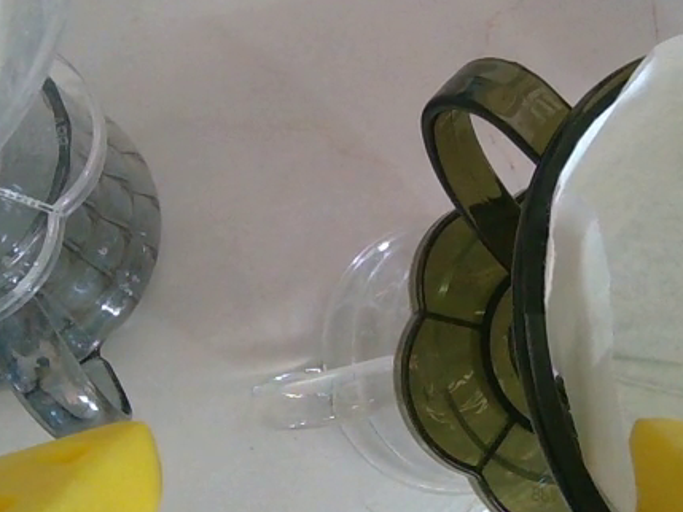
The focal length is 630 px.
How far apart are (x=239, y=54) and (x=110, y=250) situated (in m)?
0.113

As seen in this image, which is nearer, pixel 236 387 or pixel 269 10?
pixel 236 387

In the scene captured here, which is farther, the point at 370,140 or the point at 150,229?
the point at 370,140

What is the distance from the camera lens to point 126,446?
0.088 meters

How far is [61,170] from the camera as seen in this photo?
0.509ft

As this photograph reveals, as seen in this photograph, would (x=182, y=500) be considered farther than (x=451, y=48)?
No

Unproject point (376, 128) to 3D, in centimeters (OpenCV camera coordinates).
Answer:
(1.6, -5.9, 28.2)

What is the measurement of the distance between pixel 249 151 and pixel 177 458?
4.89 inches

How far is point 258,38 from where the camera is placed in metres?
0.277

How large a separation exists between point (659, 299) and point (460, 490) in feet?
0.518

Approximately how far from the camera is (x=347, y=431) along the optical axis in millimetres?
255

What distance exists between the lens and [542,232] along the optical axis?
91mm

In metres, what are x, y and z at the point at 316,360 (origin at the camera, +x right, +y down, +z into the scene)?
(-0.010, 0.042, 0.257)

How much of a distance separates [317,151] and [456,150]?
14.8 centimetres

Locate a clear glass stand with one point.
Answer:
(365, 364)

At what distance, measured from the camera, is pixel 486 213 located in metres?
0.142

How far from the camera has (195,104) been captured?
265 millimetres

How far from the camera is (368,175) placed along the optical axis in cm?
27.7
